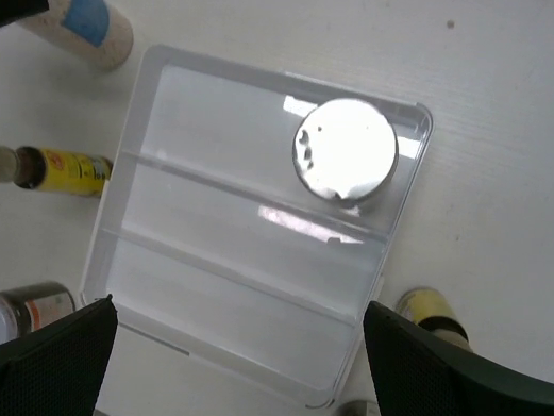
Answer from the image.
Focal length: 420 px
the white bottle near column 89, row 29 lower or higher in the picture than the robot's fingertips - higher
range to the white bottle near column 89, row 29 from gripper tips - 34 cm
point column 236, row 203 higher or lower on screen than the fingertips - higher
